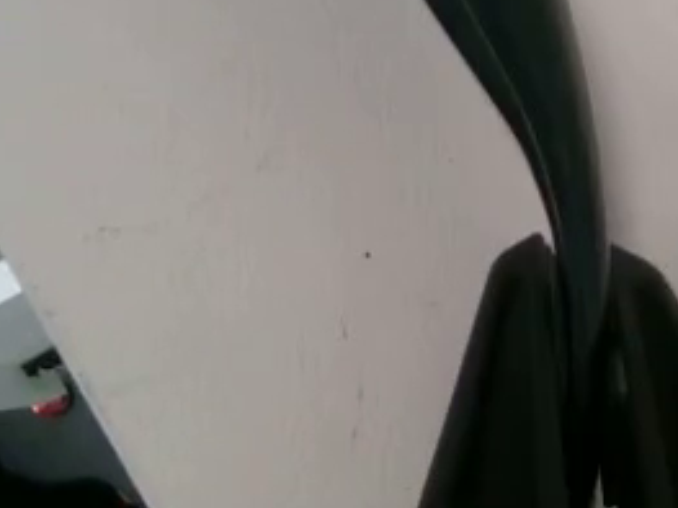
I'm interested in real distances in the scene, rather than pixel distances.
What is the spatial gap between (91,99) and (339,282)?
0.142 feet

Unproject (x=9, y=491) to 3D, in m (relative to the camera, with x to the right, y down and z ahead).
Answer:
(-0.257, 0.191, 0.728)

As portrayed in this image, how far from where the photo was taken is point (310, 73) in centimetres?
12.6

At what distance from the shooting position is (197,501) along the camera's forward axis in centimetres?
12.3

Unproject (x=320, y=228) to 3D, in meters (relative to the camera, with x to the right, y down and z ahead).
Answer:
(-0.002, -0.004, 0.124)

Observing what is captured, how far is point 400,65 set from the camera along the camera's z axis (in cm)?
12.4

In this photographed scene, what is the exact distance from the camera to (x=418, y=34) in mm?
125

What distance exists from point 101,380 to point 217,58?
0.048 meters

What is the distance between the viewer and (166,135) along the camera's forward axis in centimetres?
12.8

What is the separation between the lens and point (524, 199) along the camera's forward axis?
120 mm

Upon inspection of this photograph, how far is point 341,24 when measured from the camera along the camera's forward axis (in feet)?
0.413

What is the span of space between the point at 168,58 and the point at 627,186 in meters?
0.069

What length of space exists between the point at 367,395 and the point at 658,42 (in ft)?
0.225

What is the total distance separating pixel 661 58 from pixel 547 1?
30 millimetres

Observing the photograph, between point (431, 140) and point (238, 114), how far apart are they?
0.091 feet

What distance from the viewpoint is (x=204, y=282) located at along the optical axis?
0.125 metres

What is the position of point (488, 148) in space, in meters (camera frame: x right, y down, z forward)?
(0.022, -0.015, 0.122)

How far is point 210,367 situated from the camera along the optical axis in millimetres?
124
